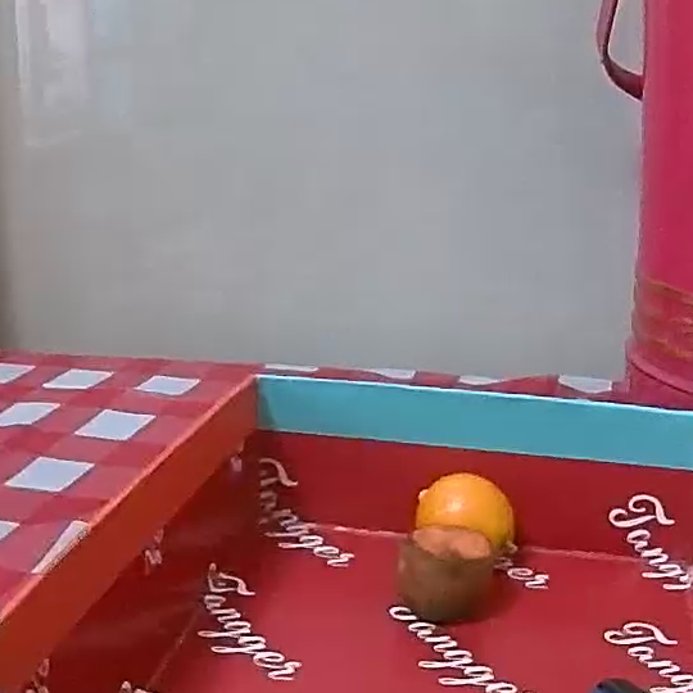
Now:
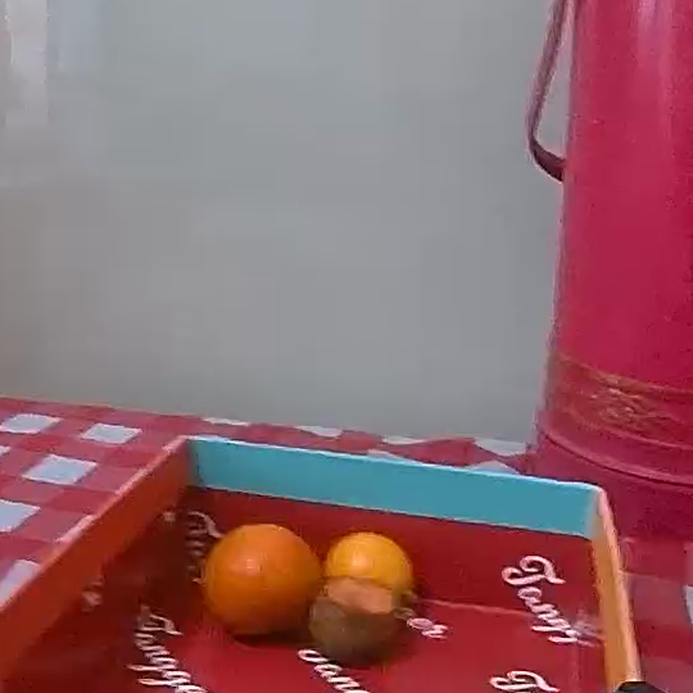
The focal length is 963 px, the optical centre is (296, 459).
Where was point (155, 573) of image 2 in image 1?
[225, 528]
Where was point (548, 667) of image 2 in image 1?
[665, 618]
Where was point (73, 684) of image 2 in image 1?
[136, 657]
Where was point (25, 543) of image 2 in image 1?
[77, 503]
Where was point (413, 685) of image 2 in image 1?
[520, 643]
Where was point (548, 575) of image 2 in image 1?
[658, 516]
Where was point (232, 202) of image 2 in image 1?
[287, 136]
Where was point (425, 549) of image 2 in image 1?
[522, 491]
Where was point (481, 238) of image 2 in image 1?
[554, 162]
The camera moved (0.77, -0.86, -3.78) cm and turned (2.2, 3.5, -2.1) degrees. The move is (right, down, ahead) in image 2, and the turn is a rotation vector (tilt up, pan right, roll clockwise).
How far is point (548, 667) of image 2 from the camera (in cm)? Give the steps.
In image 1: (665, 618)
Lens distortion: too large to triangulate
Depth ≈ 33.6 cm
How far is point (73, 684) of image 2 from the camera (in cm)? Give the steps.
In image 1: (136, 657)
Lens distortion: too large to triangulate
Depth ≈ 29.4 cm
